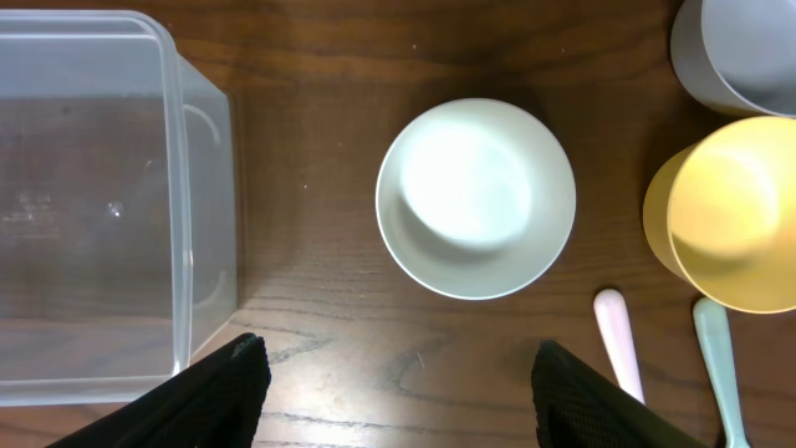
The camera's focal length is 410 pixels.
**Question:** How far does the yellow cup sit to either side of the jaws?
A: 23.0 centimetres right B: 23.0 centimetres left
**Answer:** A: 23.0 centimetres right

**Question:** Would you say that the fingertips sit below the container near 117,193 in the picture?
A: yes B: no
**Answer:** A: yes

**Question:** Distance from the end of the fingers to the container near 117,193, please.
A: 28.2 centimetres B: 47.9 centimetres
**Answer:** A: 28.2 centimetres

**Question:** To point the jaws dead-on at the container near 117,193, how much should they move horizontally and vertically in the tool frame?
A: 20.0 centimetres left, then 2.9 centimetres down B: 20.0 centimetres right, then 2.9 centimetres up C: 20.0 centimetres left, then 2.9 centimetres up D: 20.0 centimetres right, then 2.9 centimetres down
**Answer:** A: 20.0 centimetres left, then 2.9 centimetres down

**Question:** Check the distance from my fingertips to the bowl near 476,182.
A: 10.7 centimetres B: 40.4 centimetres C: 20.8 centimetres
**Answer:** C: 20.8 centimetres

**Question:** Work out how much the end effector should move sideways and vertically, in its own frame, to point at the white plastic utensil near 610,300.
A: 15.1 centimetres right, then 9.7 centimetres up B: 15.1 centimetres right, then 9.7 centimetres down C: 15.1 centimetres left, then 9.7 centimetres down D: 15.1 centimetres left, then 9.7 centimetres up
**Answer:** B: 15.1 centimetres right, then 9.7 centimetres down

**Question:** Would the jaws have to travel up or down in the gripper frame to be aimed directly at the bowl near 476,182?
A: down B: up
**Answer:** A: down

